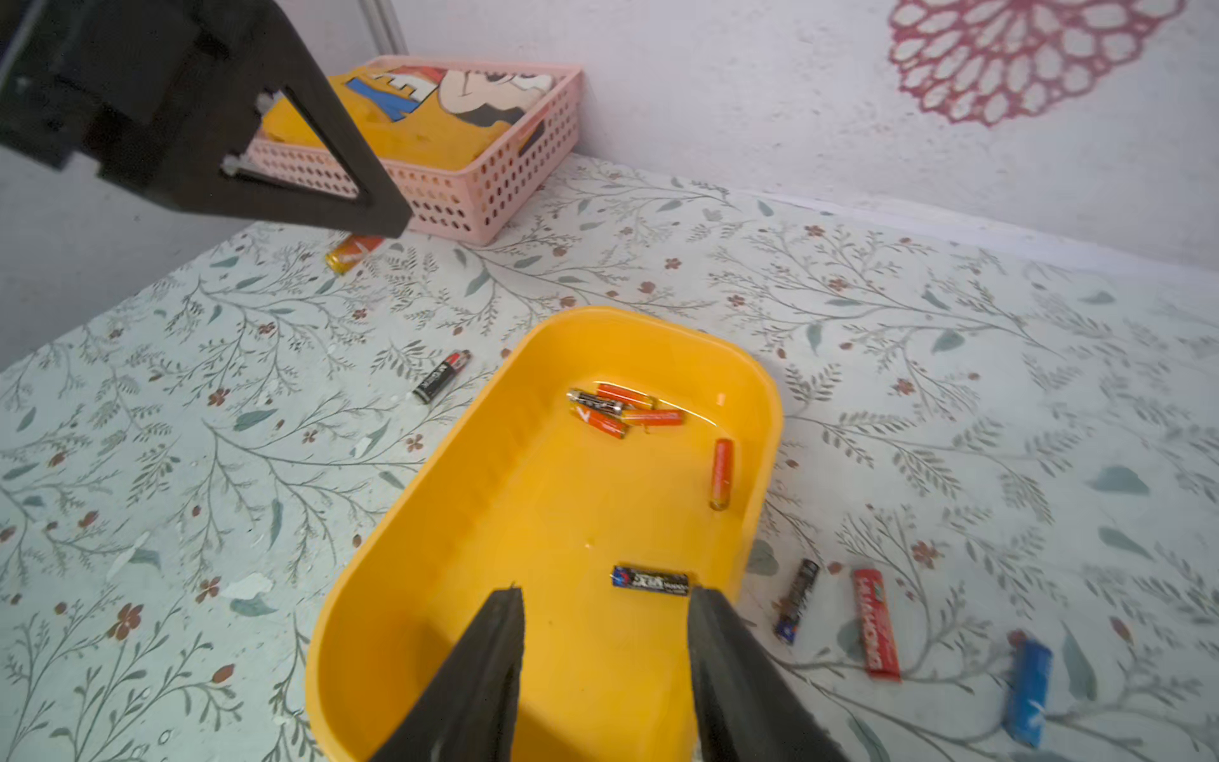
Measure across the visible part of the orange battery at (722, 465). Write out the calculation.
True span ≈ 4.4 cm
Opposite edges: (718, 510), (725, 438)
Apparent span = √((725 − 718)² + (510 − 438)²) = 72 px
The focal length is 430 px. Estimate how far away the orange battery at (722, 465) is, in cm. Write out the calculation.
Depth = focal length × true span / apparent span = 430 × 4.4 / 72 = 26.3 cm
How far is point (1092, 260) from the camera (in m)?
0.366
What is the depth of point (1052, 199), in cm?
37.3
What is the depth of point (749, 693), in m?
0.067
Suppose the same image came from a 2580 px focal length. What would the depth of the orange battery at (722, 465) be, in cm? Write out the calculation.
Depth = focal length × true span / apparent span = 2580 × 4.4 / 72 = 157.7 cm
